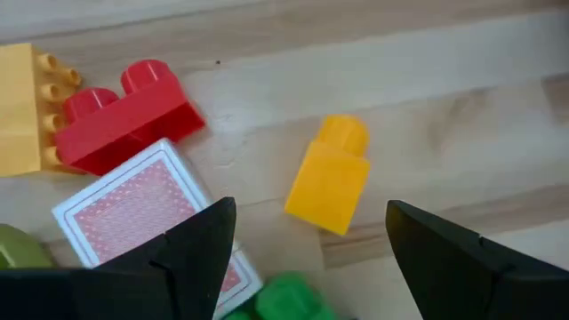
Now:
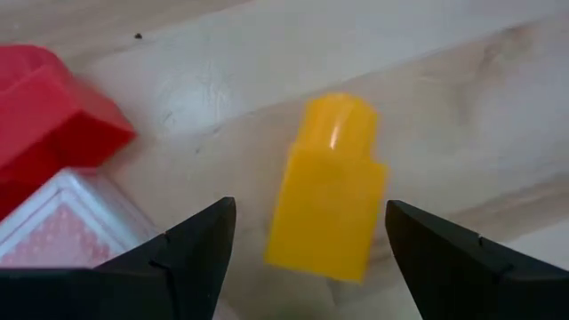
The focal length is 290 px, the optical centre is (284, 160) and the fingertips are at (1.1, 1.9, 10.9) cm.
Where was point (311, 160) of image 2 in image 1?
[323, 153]
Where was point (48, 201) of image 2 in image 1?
[151, 156]
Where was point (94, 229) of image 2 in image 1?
[175, 178]
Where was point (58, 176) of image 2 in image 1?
[160, 141]
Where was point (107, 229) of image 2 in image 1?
[183, 179]
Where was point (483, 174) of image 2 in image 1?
[445, 188]
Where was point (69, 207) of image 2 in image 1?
[163, 162]
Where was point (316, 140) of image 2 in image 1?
[328, 140]
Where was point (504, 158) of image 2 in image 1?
[462, 179]
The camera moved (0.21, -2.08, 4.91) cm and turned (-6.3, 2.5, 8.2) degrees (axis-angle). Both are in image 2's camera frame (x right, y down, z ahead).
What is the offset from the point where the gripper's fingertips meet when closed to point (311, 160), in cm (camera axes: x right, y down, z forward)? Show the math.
Match in image 1: (323, 153)
Lens distortion: small
Corrected for the turn = (323, 153) rotated by (6.3, -2.5, -8.2) degrees = (307, 116)
Shift in y = 116 - 160 = -44 px
Pixels from centre = 116 - 160 = -44 px
Depth = (focal length * move down - pixels from centre * move ahead) / shift = (290 * (-2.08) - (-44) * 4.91) / (-44) = (-603.2 - (-216.04)) / (-44) = -387.16 / (-44) = 8.8 cm
Right of the camera = (x - centre x) * depth / focal length = (311 - 284) * 8.8 / 290 = 0.8 cm
Down from the camera = (y - centre y) * depth / focal length = (160 - 160) * 8.8 / 290 = 0.0 cm
Offset = (right, down, depth) - fingertips = (0.8, 0.0, 8.8) - (1.1, 1.9, 10.9) = (-0.3, -1.9, -2.1) cm
Between the fingers? no
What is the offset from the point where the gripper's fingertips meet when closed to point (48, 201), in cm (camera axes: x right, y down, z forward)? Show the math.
Match in image 1: (151, 156)
Lens distortion: small
Corrected for the turn = (151, 156) rotated by (6.3, -2.5, -8.2) degrees = (133, 144)
Shift in x = 133 - 48 = 85 px
Pixels from centre = 133 - 284 = -151 px
Depth = (focal length * move right - pixels from centre * move ahead) / shift = (290 * 0.21 - (-151) * 4.91) / 85 = (60.9 - (-741.41)) / 85 = 802.31 / 85 = 9.4 cm
Right of the camera = (x - centre x) * depth / focal length = (48 - 284) * 9.4 / 290 = -7.6 cm
Down from the camera = (y - centre y) * depth / focal length = (201 - 160) * 9.4 / 290 = 1.3 cm
Offset = (right, down, depth) - fingertips = (-7.6, 1.3, 9.4) - (1.1, 1.9, 10.9) = (-8.7, -0.6, -1.5) cm
Between the fingers? no
